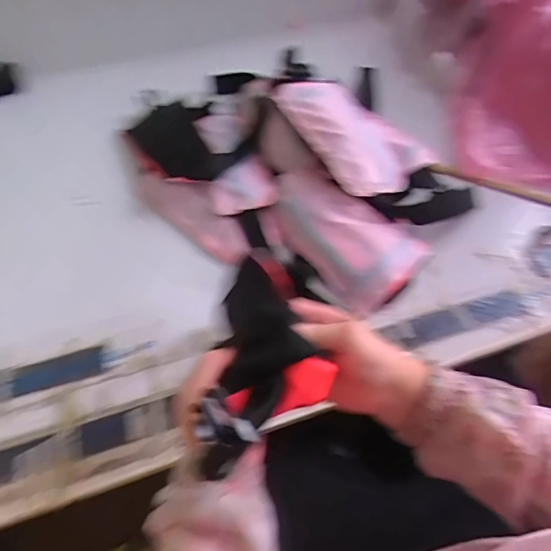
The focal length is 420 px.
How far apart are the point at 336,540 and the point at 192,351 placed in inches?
10.62

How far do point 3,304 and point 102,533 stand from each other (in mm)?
660

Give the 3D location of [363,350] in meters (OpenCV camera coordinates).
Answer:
(0.072, 0.061, 0.339)

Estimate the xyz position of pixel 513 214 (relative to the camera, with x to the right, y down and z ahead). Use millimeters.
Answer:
(367, -95, 642)

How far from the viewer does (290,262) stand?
0.594 metres

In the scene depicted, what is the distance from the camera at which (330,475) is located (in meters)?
0.515

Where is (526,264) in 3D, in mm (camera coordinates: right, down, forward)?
(369, -17, 610)

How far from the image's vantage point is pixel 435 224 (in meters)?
0.601

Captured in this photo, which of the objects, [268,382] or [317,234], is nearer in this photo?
[268,382]

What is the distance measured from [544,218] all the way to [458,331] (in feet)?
0.825

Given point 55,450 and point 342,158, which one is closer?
point 55,450

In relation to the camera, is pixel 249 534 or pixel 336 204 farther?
pixel 336 204

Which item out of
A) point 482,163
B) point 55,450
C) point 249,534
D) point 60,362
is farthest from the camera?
point 482,163

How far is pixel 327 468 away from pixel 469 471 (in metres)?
0.224

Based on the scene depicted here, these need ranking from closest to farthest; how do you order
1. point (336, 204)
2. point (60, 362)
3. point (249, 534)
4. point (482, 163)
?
point (249, 534), point (60, 362), point (336, 204), point (482, 163)

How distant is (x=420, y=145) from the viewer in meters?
0.671

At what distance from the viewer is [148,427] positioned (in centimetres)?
47.8

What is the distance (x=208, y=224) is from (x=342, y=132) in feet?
0.794

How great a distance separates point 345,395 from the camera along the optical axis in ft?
1.147

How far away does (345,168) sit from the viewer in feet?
1.974

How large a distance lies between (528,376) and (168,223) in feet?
3.426

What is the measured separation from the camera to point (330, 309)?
1.244 ft

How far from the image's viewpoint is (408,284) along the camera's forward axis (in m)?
0.566
